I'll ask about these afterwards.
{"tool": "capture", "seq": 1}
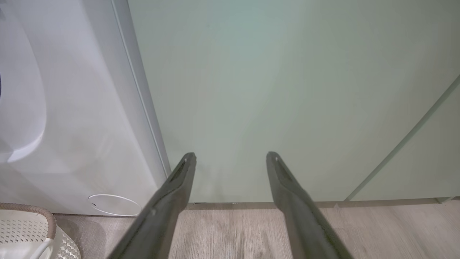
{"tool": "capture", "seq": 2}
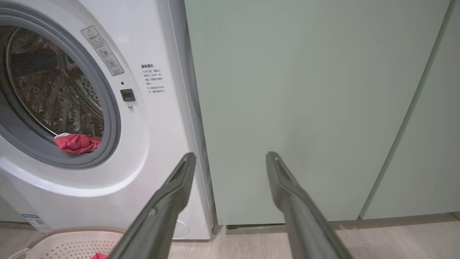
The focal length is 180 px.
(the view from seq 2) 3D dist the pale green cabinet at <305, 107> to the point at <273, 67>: 0.103 m
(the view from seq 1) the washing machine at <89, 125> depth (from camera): 0.248 m
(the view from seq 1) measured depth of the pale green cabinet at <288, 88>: 0.238 m
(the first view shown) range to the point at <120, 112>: 0.236 m
